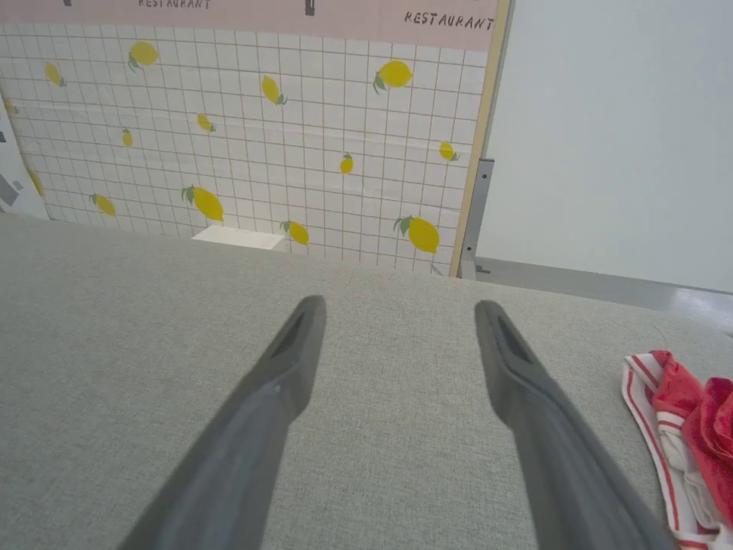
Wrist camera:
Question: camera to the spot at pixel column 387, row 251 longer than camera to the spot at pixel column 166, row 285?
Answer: yes

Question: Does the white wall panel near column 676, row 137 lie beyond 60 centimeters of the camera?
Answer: yes

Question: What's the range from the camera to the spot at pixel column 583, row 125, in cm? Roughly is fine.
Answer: 92

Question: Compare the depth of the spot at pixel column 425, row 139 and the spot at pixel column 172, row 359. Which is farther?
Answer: spot at pixel column 425, row 139

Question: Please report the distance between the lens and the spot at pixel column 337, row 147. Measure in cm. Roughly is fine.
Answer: 91

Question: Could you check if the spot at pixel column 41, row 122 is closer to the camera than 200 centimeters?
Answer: yes

